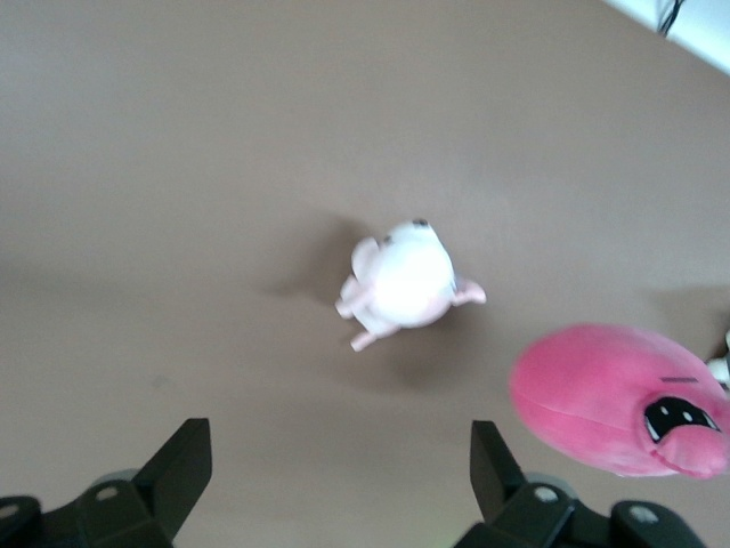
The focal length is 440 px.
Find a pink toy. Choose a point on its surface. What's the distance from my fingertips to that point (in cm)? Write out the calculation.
Where the fingertips would meet: pixel (340, 446), depth ≈ 16.4 cm
Pink toy: pixel (614, 396), depth ≈ 36.3 cm
Ahead = object depth − fingertip depth = 36.3 − 16.4 = 19.9 cm
Right of the fingertips ≈ 21.3 cm
Down from the fingertips ≈ 3.5 cm
Straight-line distance = √(ahead² + right² + down²) = √(19.9² + 21.3² + 3.5²) = 29.4 cm
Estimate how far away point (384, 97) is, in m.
0.563
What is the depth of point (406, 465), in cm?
67.7
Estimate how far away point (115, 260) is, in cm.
51.4
